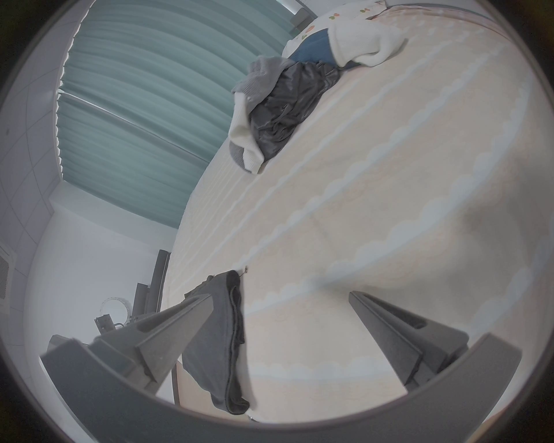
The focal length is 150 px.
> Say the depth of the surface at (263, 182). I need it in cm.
27.4
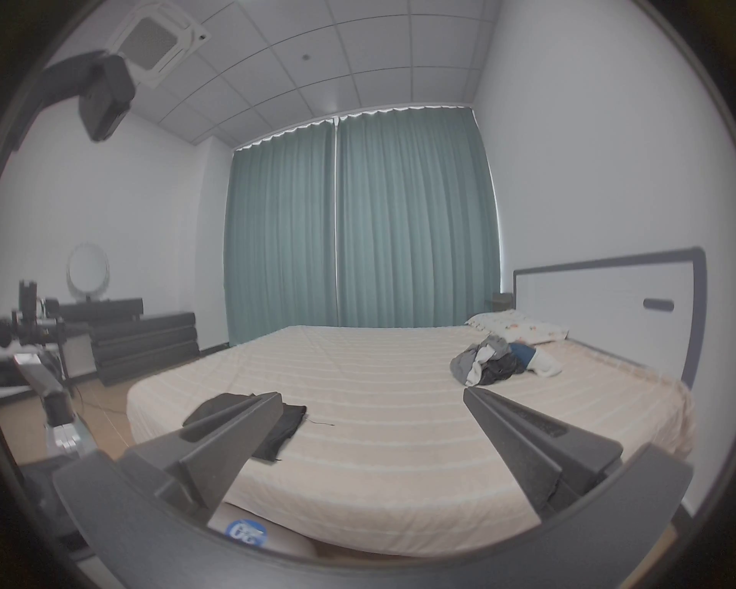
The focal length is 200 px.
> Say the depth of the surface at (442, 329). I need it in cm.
151.1
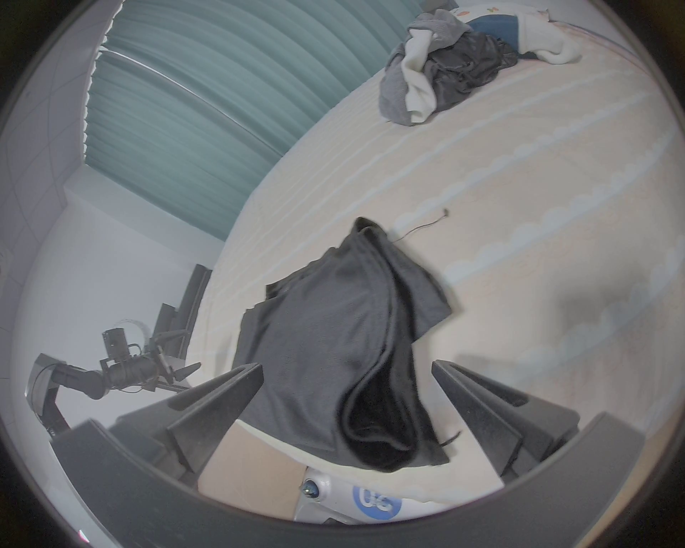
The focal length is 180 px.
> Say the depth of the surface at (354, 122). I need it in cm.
43.5
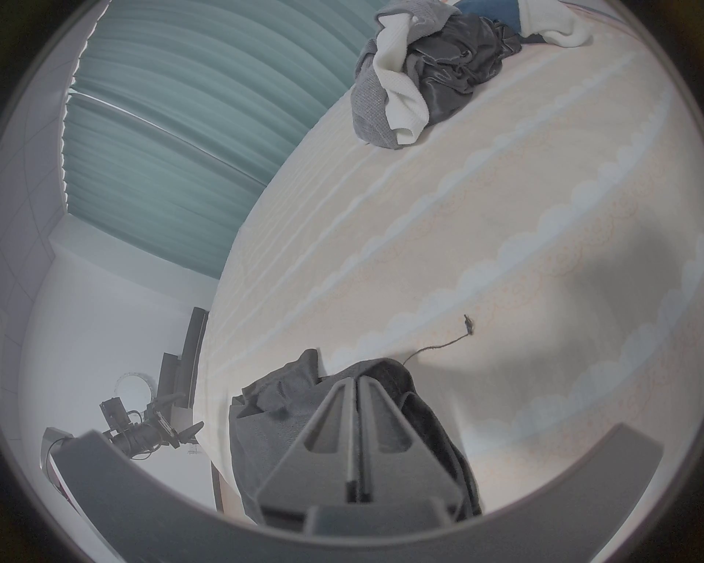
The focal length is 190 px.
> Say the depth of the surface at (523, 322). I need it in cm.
7.2
